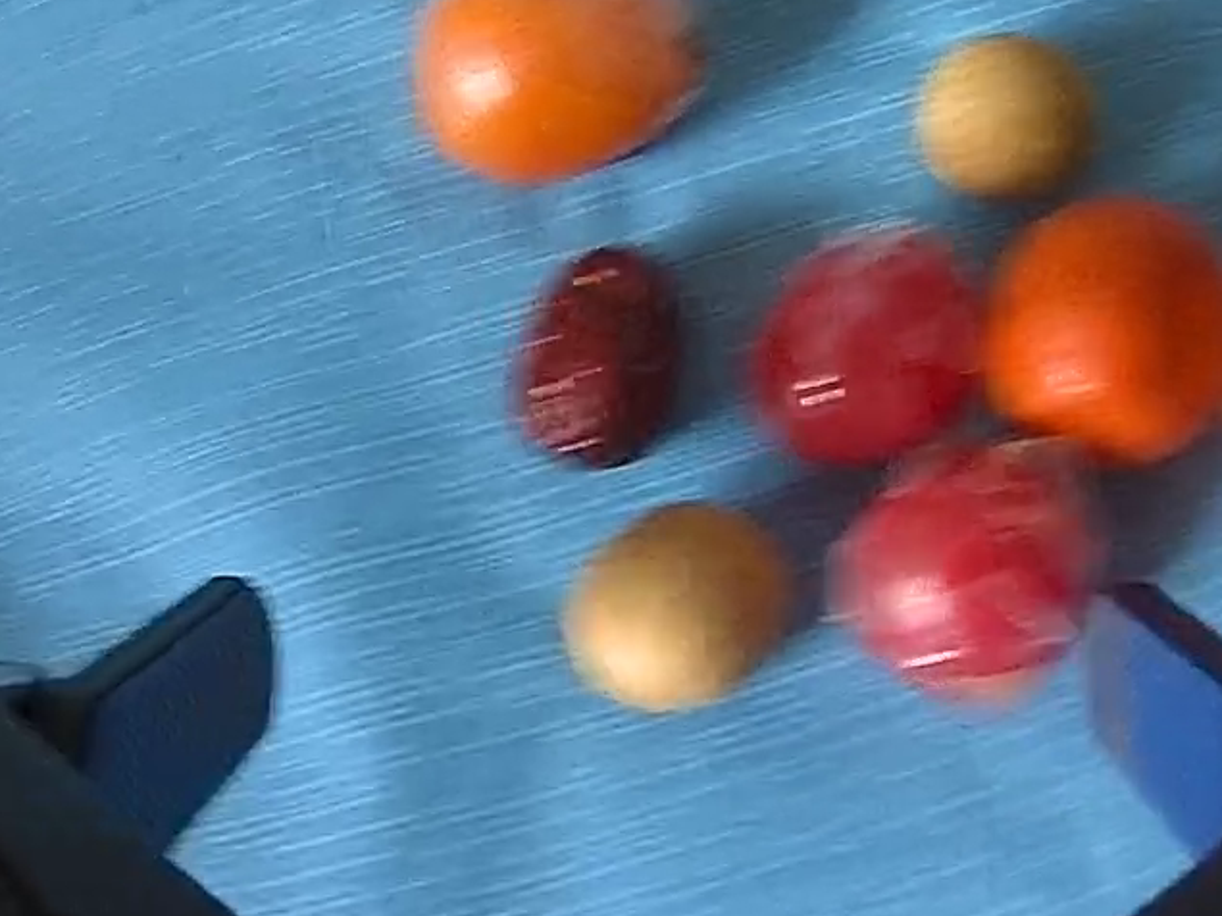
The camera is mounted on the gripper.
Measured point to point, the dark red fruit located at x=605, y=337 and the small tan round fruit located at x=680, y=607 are 4 centimeters apart.
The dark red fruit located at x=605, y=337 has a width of 2 centimeters.
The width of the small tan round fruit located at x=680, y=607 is 3 centimeters.
